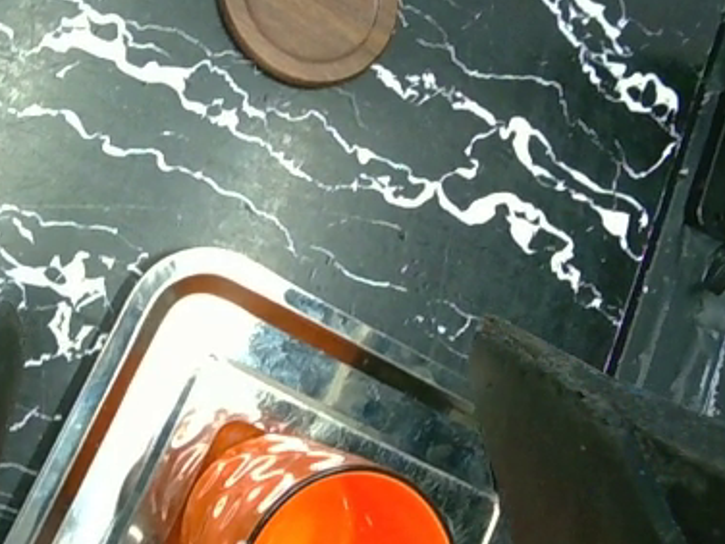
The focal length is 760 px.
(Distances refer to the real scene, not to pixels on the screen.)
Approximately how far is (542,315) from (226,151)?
0.188 m

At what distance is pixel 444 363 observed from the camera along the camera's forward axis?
38.3 cm

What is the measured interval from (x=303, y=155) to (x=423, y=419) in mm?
139

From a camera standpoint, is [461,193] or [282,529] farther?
[461,193]

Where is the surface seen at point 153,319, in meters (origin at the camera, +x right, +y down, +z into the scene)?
(-0.088, 0.020, 0.310)

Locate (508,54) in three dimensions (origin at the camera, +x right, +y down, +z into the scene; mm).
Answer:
(74, -113, 401)

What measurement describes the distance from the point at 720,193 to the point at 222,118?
29.3cm

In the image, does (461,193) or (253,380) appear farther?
(461,193)

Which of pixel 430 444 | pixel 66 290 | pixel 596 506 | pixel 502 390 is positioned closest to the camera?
pixel 596 506

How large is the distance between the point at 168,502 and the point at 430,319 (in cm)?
15.1

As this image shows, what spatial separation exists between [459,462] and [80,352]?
193 mm

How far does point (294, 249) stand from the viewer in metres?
0.346

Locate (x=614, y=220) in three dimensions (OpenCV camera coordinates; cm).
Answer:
(13.5, -2.8, 43.3)

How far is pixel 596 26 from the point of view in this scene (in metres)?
0.428

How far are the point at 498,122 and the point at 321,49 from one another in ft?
0.347

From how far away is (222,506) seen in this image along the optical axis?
278 millimetres

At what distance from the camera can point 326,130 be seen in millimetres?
354

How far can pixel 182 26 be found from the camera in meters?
0.322

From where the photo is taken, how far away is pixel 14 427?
29.1 cm

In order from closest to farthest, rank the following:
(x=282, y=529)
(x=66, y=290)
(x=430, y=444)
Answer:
1. (x=66, y=290)
2. (x=282, y=529)
3. (x=430, y=444)

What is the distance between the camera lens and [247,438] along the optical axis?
33.5 centimetres

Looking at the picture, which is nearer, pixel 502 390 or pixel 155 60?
pixel 502 390

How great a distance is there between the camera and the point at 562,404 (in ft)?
0.359
